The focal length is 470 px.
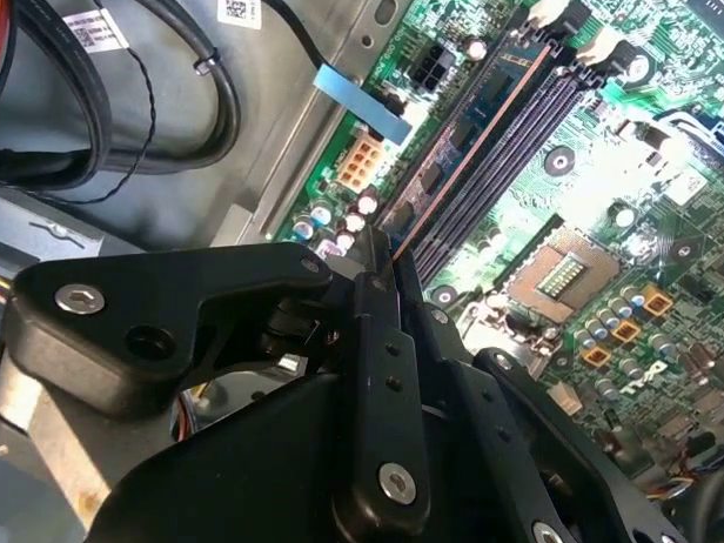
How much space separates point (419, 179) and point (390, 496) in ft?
0.437

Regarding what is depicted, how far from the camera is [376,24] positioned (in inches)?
6.44

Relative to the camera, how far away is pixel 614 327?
21.1cm

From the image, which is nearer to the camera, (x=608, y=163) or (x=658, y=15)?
(x=658, y=15)

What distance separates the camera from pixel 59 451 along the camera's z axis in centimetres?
6.4

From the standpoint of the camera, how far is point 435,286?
0.209 meters

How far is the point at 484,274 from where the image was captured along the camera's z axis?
20.5 cm

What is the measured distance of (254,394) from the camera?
257 mm

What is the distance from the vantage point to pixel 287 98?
0.591ft

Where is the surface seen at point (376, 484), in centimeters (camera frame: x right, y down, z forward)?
(0.2, 2.8, 6.1)

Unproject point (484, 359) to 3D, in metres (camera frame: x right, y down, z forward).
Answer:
(0.030, 0.022, 0.114)

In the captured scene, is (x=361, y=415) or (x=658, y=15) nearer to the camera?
(x=361, y=415)

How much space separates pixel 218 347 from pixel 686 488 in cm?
22.8

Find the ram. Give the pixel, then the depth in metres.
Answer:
(476, 115), 0.165 metres

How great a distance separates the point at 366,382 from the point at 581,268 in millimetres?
158

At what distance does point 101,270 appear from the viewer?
76mm

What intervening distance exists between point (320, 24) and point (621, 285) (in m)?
0.168

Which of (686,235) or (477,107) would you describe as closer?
(477,107)
